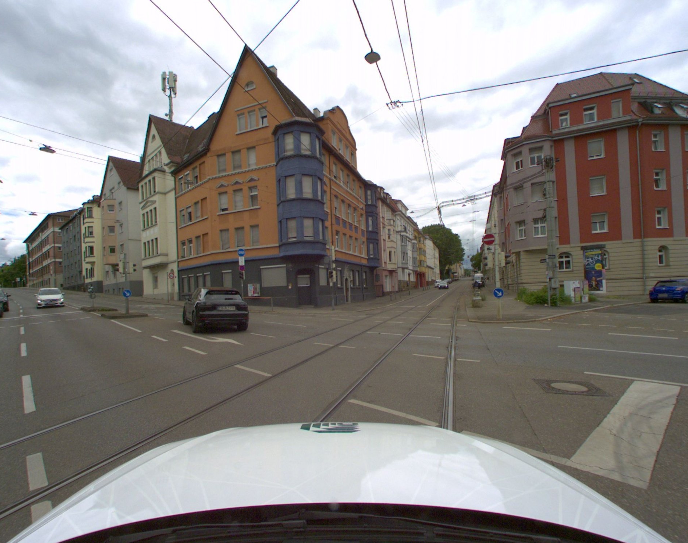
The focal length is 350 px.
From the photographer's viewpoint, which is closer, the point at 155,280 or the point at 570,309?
the point at 570,309

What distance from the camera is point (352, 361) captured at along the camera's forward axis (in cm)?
765

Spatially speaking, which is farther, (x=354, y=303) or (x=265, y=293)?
(x=354, y=303)

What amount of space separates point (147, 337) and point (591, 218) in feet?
120

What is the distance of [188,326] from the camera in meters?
14.4

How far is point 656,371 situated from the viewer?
246 inches

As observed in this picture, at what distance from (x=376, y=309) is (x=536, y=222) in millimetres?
18973

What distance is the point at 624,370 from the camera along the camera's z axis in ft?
20.9

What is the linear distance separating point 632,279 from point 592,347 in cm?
3016

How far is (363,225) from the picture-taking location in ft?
143

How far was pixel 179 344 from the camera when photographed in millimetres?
10007

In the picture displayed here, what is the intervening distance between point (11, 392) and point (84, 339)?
665 cm

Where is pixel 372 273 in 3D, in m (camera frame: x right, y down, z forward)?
(3.52, 0.33, 45.82)

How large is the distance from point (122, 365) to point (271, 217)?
22812mm

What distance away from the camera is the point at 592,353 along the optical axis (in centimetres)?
805

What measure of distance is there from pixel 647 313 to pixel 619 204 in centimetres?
1968

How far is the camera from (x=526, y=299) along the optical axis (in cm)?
2417

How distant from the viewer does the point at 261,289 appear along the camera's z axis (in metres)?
29.3

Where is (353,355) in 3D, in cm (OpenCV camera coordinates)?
(18, 196, 818)

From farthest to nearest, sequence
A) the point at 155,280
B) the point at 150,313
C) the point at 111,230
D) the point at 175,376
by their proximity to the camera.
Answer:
1. the point at 111,230
2. the point at 155,280
3. the point at 150,313
4. the point at 175,376

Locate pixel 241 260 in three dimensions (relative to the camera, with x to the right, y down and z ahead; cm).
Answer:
(-769, -78, 2580)

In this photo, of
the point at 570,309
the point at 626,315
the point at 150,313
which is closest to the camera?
the point at 626,315
